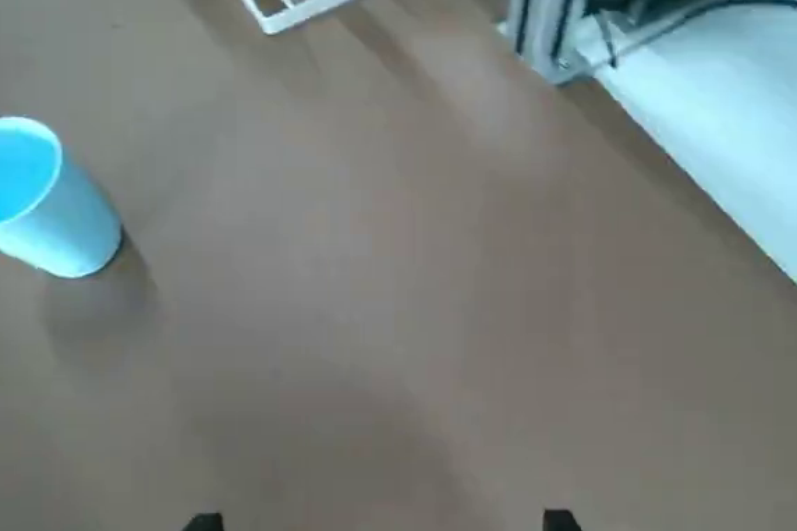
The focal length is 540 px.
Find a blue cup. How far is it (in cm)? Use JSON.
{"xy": [41, 211], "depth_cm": 30.7}
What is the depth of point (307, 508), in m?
0.313
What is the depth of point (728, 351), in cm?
33.4
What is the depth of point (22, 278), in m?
0.373
